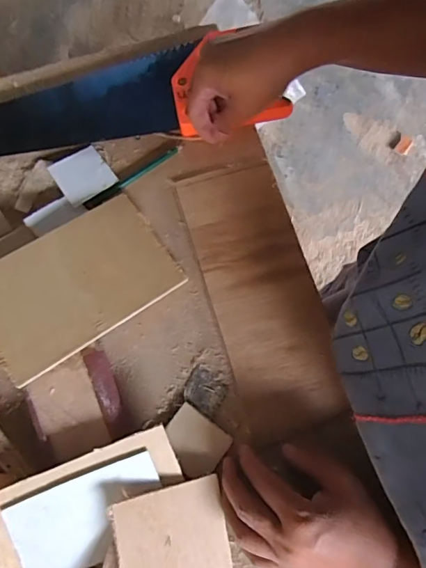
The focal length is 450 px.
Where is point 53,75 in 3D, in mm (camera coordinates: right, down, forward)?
(-182, -238, 516)

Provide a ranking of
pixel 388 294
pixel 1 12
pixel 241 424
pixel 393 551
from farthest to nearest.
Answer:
pixel 1 12
pixel 241 424
pixel 393 551
pixel 388 294

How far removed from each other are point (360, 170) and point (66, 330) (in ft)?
3.626

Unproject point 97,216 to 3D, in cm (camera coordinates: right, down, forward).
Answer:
(-11.6, -6.8, 45.3)

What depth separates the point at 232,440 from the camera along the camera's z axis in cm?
40.8

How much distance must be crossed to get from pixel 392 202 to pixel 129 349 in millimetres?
994

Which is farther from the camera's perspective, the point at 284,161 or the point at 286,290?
the point at 284,161

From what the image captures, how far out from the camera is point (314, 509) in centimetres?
34.5

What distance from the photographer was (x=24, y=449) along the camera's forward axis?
0.393 m

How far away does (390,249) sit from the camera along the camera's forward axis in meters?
0.288

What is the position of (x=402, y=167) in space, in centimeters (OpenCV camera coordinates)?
(54.1, -33.2, 128.9)

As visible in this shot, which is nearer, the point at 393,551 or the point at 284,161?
the point at 393,551

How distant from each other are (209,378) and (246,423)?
53 mm

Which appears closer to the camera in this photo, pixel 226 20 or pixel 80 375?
pixel 80 375

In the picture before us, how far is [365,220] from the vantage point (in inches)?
49.32

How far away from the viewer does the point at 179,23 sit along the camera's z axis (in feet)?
4.851

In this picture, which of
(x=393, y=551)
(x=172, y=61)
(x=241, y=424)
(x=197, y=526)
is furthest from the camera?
(x=172, y=61)

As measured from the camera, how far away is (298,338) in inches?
17.01

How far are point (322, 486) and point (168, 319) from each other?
20.0 centimetres

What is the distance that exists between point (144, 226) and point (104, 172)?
7.7 cm

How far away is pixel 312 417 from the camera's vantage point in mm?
407

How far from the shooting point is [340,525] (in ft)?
1.118

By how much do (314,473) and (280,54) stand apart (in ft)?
1.123
